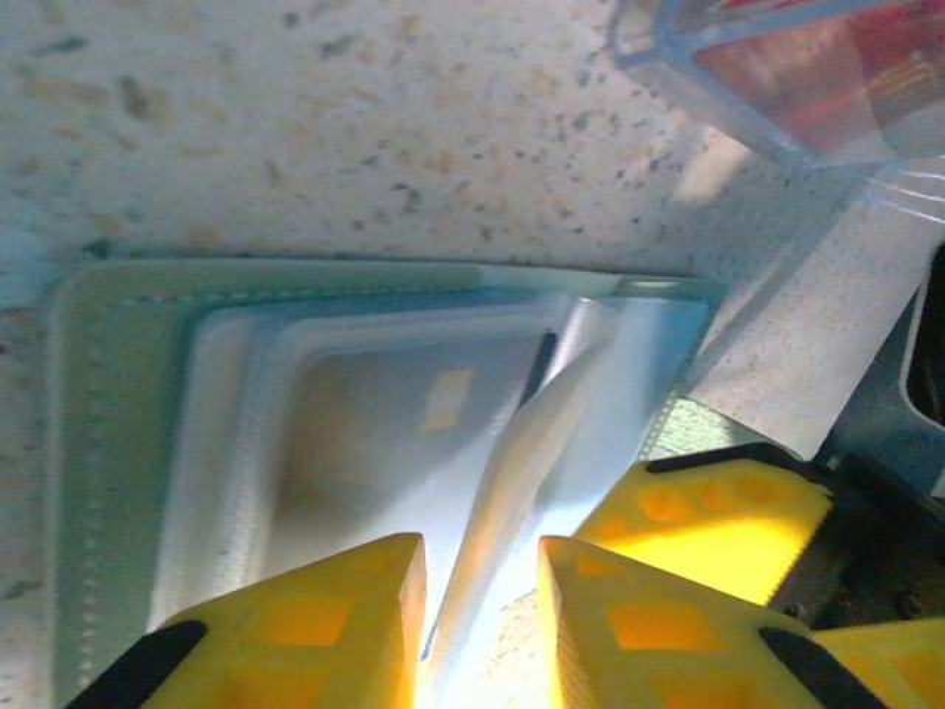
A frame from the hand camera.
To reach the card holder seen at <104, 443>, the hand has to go left.
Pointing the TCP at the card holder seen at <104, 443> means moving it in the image up.
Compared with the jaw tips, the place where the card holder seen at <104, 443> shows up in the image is higher.
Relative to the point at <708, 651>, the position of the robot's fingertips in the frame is higher.
